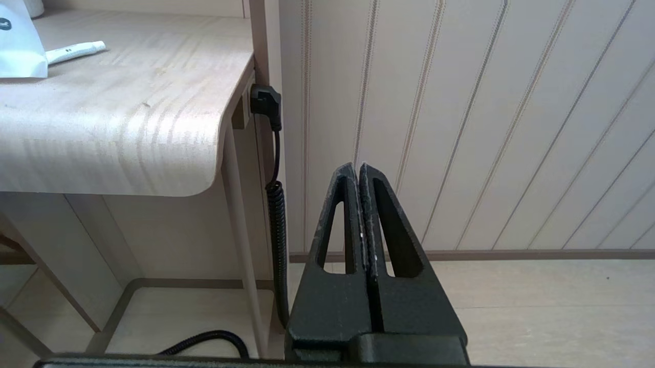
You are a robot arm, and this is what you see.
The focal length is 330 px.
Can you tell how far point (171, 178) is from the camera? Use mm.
around 250 millimetres
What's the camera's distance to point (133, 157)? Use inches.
around 9.7 inches
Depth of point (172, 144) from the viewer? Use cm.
around 24.6 centimetres
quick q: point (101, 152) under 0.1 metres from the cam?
no
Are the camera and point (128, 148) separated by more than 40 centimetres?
no
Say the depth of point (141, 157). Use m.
around 0.246 metres
